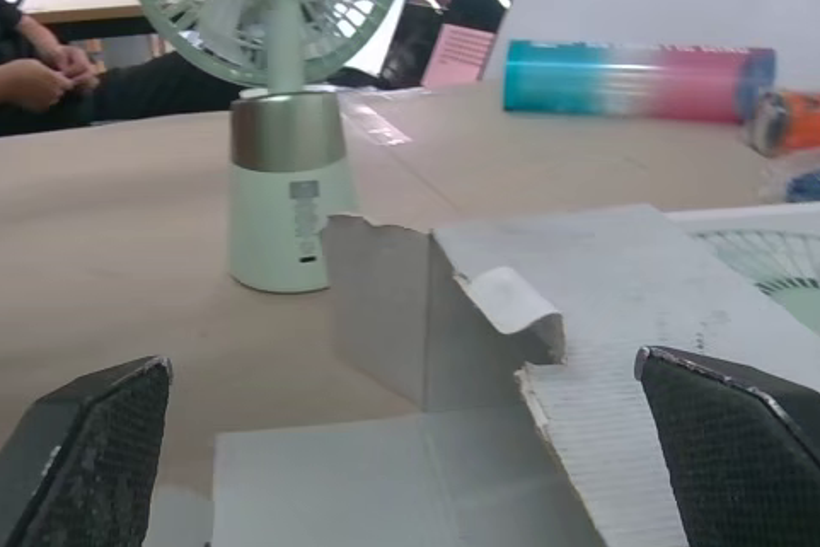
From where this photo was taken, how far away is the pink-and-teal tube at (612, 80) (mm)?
Its depth is about 591 millimeters.

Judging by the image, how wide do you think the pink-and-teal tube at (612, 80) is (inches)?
Maybe 2.3 inches.

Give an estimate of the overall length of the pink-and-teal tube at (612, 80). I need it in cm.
My estimate is 21.9 centimeters.

